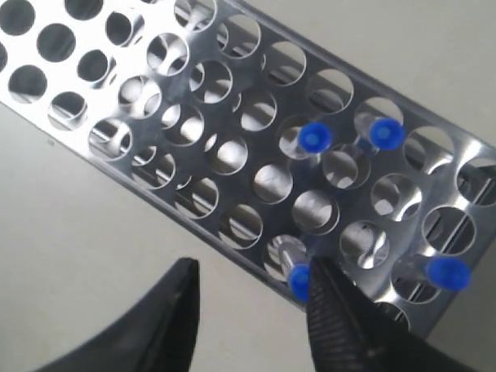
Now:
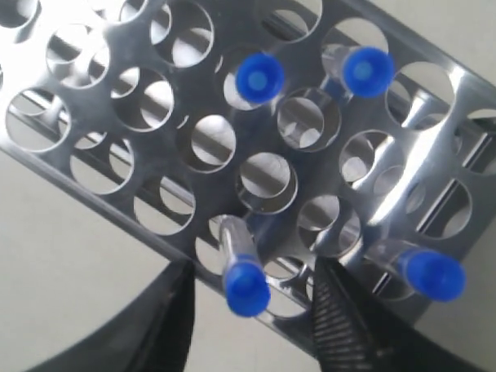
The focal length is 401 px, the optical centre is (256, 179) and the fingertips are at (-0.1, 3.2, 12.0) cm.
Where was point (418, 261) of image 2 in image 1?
[436, 264]
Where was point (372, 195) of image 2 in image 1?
[397, 223]
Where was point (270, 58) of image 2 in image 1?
[320, 124]
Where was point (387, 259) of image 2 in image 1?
[417, 272]
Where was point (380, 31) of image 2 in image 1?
[397, 106]
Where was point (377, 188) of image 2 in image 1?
[401, 219]
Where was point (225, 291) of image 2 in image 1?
[290, 293]
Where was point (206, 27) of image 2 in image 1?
[268, 103]
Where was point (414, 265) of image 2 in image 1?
[433, 268]
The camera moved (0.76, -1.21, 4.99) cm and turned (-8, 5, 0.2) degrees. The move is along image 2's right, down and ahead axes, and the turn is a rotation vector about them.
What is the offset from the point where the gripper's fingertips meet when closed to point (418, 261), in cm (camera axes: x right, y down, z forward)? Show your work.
Same point in image 1: (436, 264)
Lens distortion: small
With the camera's turn undone = (436, 264) rotated by (8, -5, -0.2) degrees = (393, 204)
Shift in y = 204 - 261 = -57 px
Pixels from centre = 204 - 179 = 25 px
Depth = (focal length × move down - pixels from centre × move ahead) / shift = (401 × (-1.21) - 25 × 4.99) / (-57) = (-485.21 - 124.75) / (-57) = -609.96 / (-57) = 10.7 cm
Right of the camera = (x - centre x) × depth / focal length = (418 - 256) × 10.7 / 401 = 4.3 cm
Down from the camera = (y - centre y) × depth / focal length = (261 - 179) × 10.7 / 401 = 2.2 cm
Offset = (right, down, depth) - fingertips = (4.3, 2.2, 10.7) - (-0.1, 3.2, 12.0) = (4.4, -1.0, -1.3) cm
Between the fingers? maybe
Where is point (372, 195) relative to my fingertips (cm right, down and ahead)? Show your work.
Same point in image 1: (397, 223)
Lens distortion: small
With the camera's turn undone = (397, 223) rotated by (8, -5, -0.2) degrees = (358, 166)
Shift in y = 166 - 195 = -29 px
Pixels from centre = 166 - 179 = -13 px
Depth = (focal length × move down - pixels from centre × move ahead) / shift = (401 × (-1.21) - (-13) × 4.99) / (-29) = (-485.21 - (-64.87)) / (-29) = -420.34 / (-29) = 14.5 cm
Right of the camera = (x - centre x) × depth / focal length = (372 - 256) × 14.5 / 401 = 4.2 cm
Down from the camera = (y - centre y) × depth / focal length = (195 - 179) × 14.5 / 401 = 0.6 cm
Offset = (right, down, depth) - fingertips = (4.2, 0.6, 14.5) - (-0.1, 3.2, 12.0) = (4.3, -2.6, 2.5) cm
Between the fingers? no
